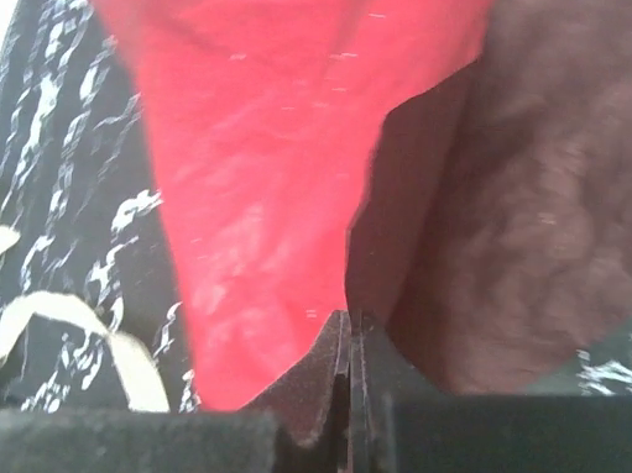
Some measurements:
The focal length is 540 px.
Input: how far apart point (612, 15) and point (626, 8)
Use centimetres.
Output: 0.6 centimeters
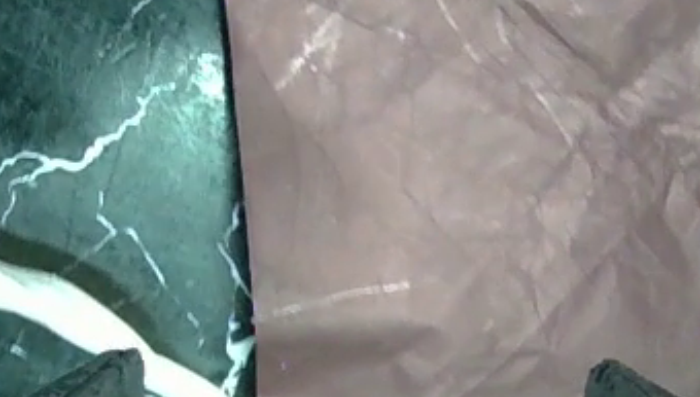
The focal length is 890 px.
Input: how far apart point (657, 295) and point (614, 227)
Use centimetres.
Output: 3.2 centimeters
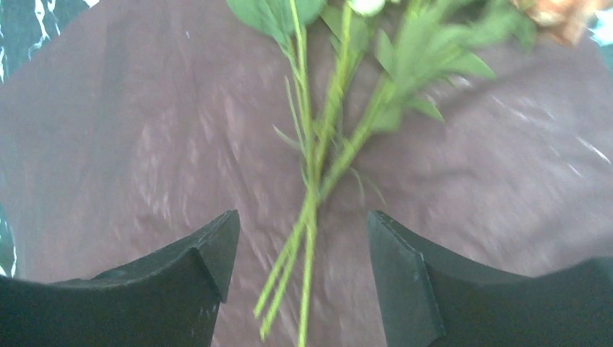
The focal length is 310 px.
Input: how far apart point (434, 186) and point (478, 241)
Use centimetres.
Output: 4.9 centimeters
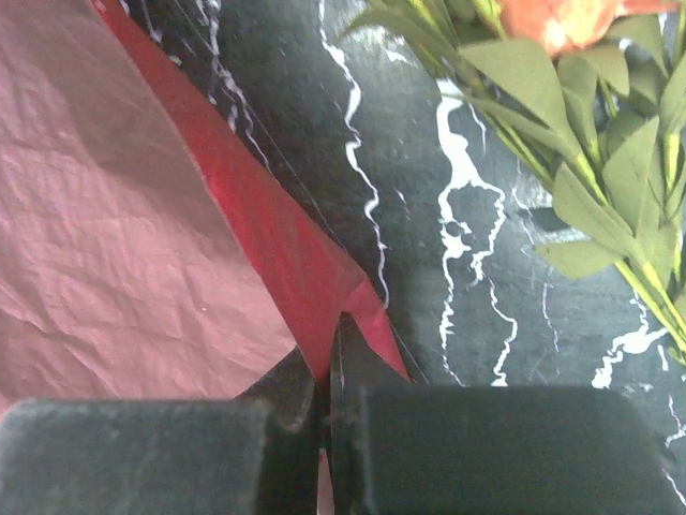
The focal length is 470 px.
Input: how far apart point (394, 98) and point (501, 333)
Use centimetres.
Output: 10.4 centimeters
